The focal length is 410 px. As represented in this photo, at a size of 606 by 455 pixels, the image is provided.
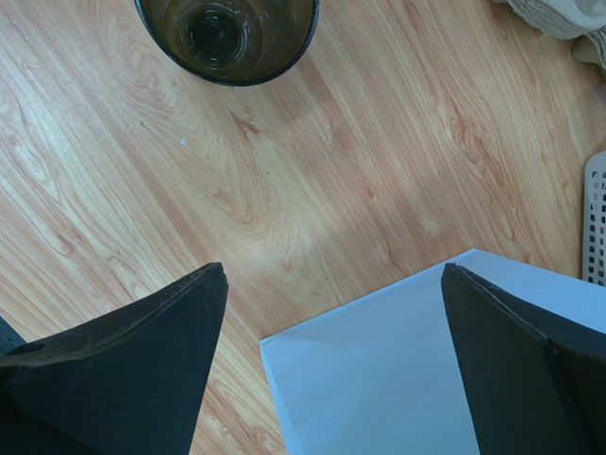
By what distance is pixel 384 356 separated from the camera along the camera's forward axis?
247 mm

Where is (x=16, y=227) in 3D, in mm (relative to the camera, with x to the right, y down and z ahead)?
(-184, 0, 277)

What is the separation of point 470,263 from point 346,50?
0.664ft

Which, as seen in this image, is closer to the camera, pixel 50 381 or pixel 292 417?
pixel 50 381

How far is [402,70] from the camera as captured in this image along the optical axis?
1.069ft

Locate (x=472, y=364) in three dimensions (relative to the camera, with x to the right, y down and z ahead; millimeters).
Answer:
(50, 40, 115)

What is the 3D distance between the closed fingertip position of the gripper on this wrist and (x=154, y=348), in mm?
71

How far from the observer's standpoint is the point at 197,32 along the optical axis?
0.931ft

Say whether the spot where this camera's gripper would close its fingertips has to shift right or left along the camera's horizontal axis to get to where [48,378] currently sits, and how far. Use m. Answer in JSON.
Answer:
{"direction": "left", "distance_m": 0.049}

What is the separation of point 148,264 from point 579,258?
41.1 centimetres

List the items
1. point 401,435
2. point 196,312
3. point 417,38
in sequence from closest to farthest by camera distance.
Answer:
point 196,312
point 401,435
point 417,38

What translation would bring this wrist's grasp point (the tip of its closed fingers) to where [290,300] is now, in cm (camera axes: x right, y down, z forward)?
(-2.1, 4.2, 18.1)

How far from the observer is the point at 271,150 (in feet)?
1.015

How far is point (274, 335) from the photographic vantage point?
0.327m

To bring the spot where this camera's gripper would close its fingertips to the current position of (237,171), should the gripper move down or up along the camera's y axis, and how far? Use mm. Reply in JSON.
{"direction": "up", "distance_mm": 58}

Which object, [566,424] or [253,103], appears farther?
[253,103]

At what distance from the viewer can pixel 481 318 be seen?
0.350ft

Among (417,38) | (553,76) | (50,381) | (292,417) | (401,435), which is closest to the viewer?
(50,381)

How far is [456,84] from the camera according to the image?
34.0 centimetres

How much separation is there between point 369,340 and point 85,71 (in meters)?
0.255

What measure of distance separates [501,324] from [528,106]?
0.341 metres

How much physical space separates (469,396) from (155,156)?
0.819 feet

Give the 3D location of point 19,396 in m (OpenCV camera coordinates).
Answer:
(-0.037, 0.022, 0.057)

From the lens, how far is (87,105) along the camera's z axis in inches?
10.88

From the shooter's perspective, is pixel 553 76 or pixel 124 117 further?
pixel 553 76

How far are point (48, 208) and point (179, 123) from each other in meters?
0.100

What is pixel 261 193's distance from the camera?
312 mm
